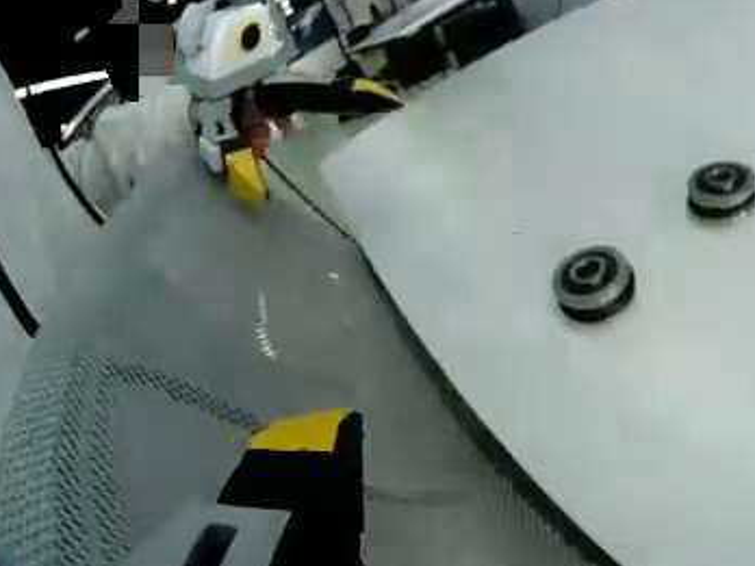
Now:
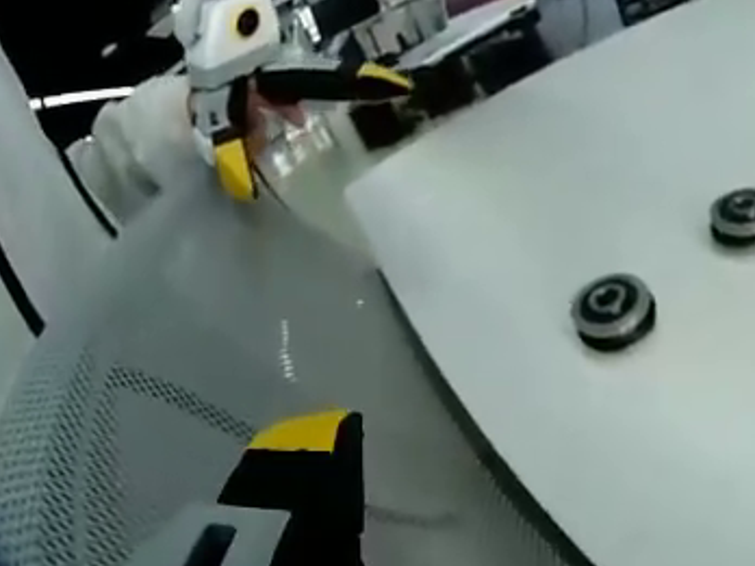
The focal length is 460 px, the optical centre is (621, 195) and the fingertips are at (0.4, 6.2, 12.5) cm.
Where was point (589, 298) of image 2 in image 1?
[569, 269]
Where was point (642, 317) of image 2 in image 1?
[621, 289]
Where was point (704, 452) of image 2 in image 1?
[687, 421]
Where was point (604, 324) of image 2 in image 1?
[584, 295]
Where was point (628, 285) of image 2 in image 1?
[608, 257]
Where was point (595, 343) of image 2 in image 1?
[576, 314]
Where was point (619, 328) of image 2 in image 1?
[600, 300]
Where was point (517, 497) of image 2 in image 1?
[505, 469]
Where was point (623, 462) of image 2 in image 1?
[609, 432]
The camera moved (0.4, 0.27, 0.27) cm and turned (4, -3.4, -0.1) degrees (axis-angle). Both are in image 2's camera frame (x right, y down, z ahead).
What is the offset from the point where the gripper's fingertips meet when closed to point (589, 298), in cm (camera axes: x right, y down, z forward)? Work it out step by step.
In image 1: (569, 269)
Lens distortion: small
Corrected for the turn = (569, 269) rotated by (-4, 3.4, 0.1) degrees = (596, 302)
Parallax in x = 596 - 589 = 7 px, too small to triangulate
Depth ≈ 23.5 cm
Right of the camera = (x - centre x) · depth / focal length = (589 - 621) · 23.5 / 460 = -1.6 cm
Down from the camera = (y - centre y) · depth / focal length = (298 - 195) · 23.5 / 460 = 5.3 cm
From the fingertips = (right, down, depth) - fingertips = (-1.6, 5.3, 23.5) - (0.4, 6.2, 12.5) = (-2.0, -0.9, 11.0) cm
Between the fingers? no
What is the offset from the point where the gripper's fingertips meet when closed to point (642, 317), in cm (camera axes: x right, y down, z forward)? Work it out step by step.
In image 1: (621, 289)
Lens distortion: small
Corrected for the turn = (621, 289) rotated by (-4, 3.4, 0.1) degrees = (648, 323)
Parallax in x = 648 - 642 = 6 px, too small to triangulate
Depth ≈ 21.7 cm
Right of the camera = (x - centre x) · depth / focal length = (642 - 621) · 21.7 / 460 = 1.0 cm
Down from the camera = (y - centre y) · depth / focal length = (317 - 195) · 21.7 / 460 = 5.8 cm
From the fingertips = (right, down, depth) - fingertips = (1.0, 5.8, 21.7) - (0.4, 6.2, 12.5) = (0.6, -0.4, 9.2) cm
Between the fingers? no
